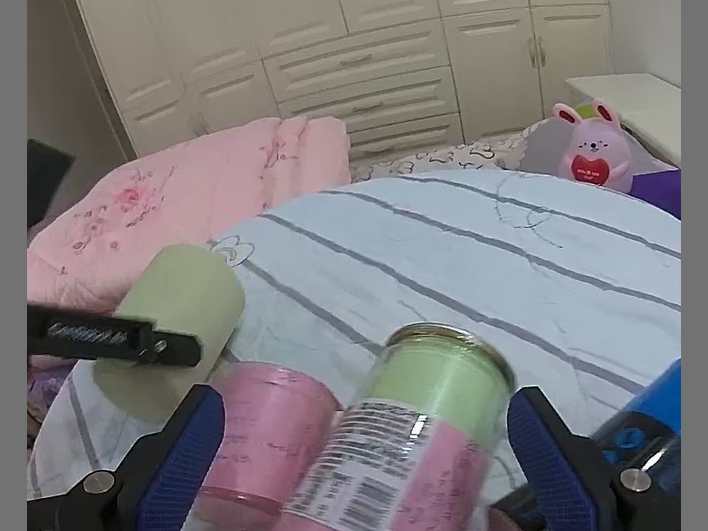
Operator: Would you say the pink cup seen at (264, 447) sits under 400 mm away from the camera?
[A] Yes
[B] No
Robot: A
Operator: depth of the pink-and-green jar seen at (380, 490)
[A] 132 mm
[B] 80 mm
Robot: A
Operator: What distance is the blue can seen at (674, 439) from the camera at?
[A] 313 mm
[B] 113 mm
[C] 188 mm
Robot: B
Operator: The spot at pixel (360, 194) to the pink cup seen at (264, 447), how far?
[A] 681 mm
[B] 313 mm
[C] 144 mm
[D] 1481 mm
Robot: B
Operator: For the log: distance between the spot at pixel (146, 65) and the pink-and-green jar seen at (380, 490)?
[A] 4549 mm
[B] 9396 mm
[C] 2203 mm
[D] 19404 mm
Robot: C
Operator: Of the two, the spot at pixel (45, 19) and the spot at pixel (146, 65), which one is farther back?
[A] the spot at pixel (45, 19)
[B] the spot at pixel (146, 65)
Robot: A
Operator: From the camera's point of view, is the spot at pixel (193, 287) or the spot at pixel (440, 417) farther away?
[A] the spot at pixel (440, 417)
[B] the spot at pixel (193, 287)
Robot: B
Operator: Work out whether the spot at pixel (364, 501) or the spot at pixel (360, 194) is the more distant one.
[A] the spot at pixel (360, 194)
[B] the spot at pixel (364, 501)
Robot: A
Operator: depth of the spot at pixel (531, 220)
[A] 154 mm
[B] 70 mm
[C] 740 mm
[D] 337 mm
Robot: D
